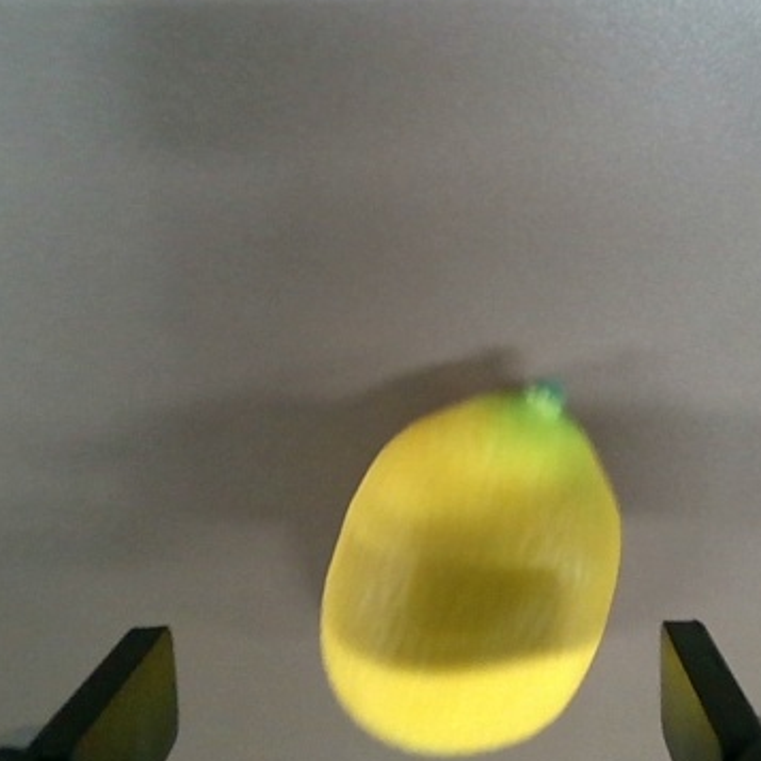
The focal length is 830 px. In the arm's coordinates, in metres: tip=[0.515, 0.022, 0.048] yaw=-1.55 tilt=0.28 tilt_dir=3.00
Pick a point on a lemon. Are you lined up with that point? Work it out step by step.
Lemon: at (476, 559)
Where the gripper would land: (420, 634)
Offset right in the image ≈ 0.011 m
Offset up in the image ≈ 0.021 m
Image right, in the arm's axes = (cos(yaw), sin(yaw)) = (cos(-1.55), sin(-1.55)) = (0.021, -1.000)
Image up, in the arm's axes = (-sin(yaw), cos(yaw)) = (1.000, 0.021)
Move = offset right × image right + offset up × image up = 0.011 × (0.021, -1.000) + 0.021 × (1.000, 0.021) = (0.021, -0.011) m
New position = tip + move = (0.515, 0.022) + (0.021, -0.011) = (0.536, 0.011) m
Length of the move = √(0.021² + (-0.011)²) = 0.024 m
Lined up (within 0.02 m)? 0.024 ≥ 0.02, so no
